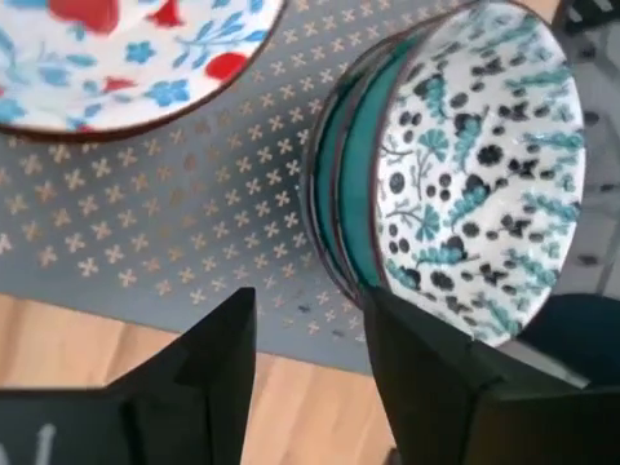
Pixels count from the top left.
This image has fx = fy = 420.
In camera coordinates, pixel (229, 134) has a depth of 19 cm.
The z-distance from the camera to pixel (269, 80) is 19 cm.
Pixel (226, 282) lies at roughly 19 cm from the camera.
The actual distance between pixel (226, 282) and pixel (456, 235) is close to 11 cm.
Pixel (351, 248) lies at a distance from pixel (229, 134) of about 9 cm.
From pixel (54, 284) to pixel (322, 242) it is 11 cm.
